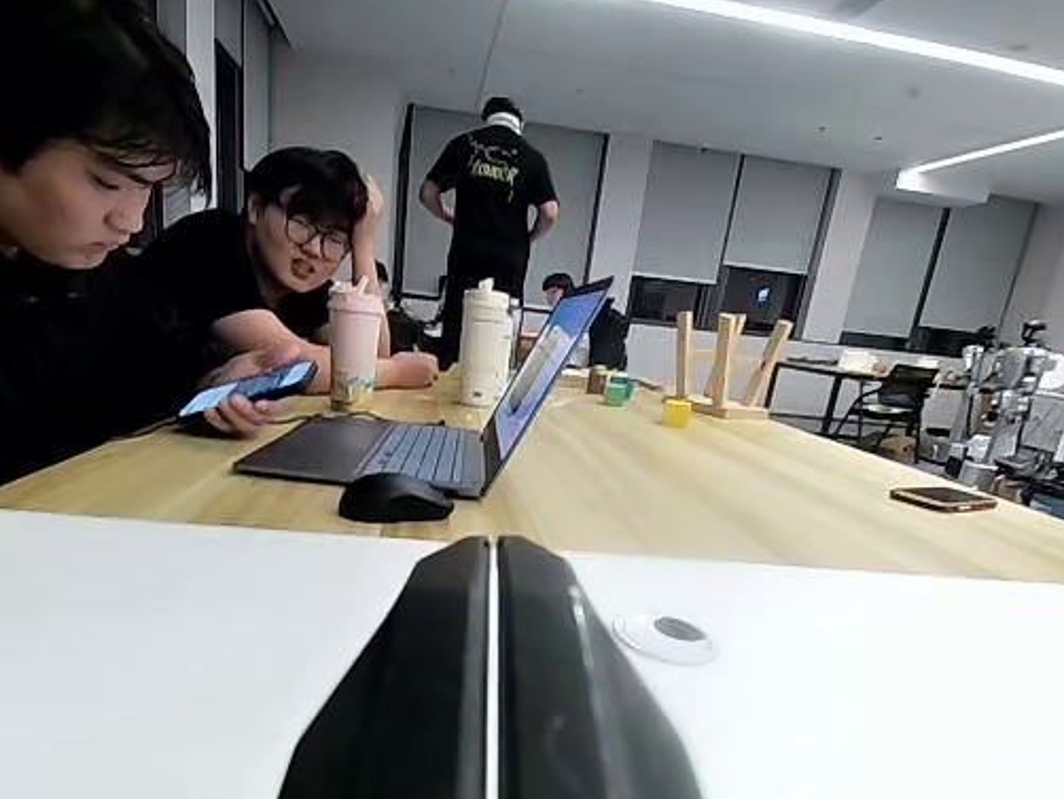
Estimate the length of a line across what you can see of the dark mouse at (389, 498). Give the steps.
Real size ≈ 8.3 cm
Opposite edges: (342, 498), (446, 498)
Apparent size = 446 - 342 = 104 px
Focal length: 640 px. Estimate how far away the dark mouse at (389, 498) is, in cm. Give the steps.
Distance = focal length · real size / apparent size = 640 · 8.3 / 104 = 51.1 cm
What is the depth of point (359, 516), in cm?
49.8
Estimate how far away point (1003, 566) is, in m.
0.559
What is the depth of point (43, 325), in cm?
61.9
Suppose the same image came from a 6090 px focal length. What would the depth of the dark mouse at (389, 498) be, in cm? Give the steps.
Distance = focal length · real size / apparent size = 6090 · 8.3 / 104 = 486.0 cm
